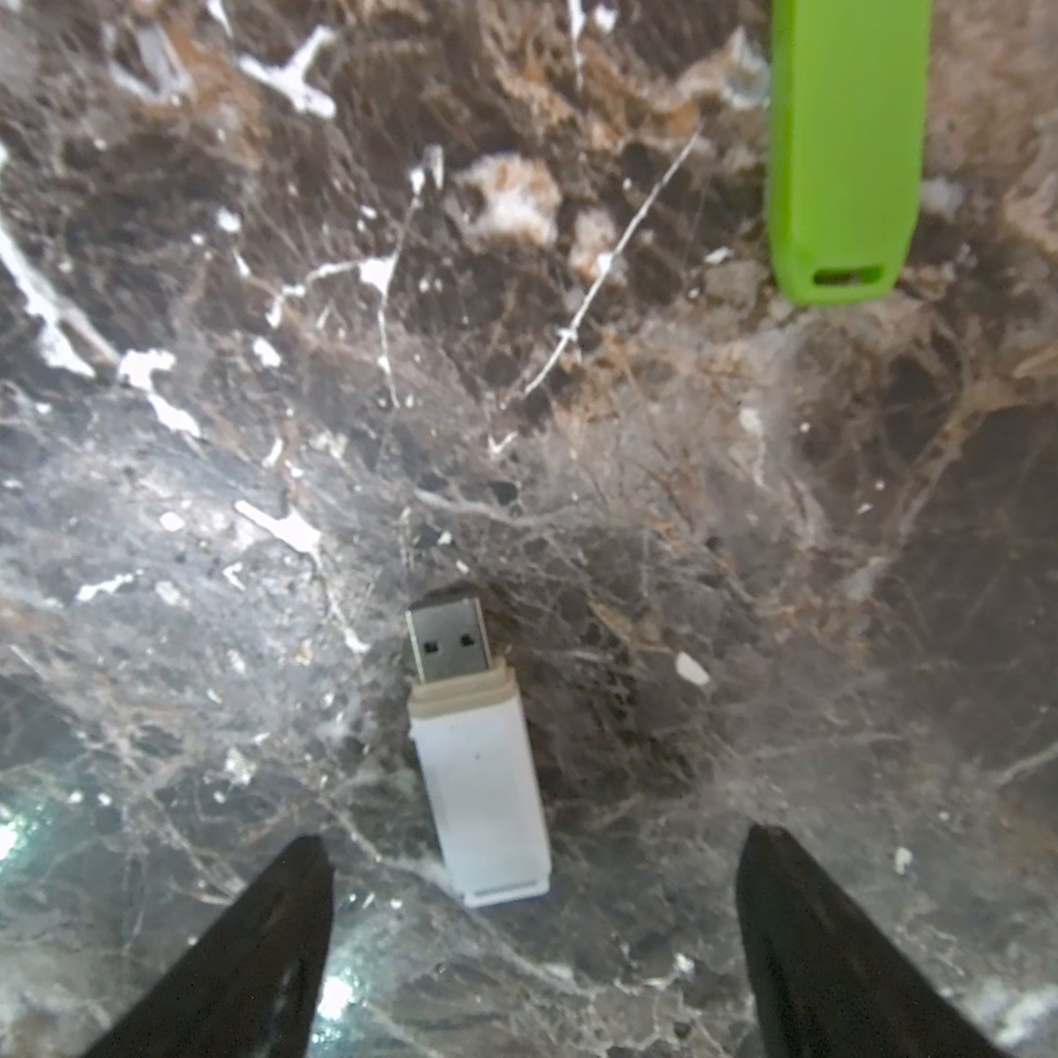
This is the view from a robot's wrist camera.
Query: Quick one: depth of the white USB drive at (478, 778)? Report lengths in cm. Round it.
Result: 10 centimetres
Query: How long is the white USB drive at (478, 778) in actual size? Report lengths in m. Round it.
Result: 0.05 metres
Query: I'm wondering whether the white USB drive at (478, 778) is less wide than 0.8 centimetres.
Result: no
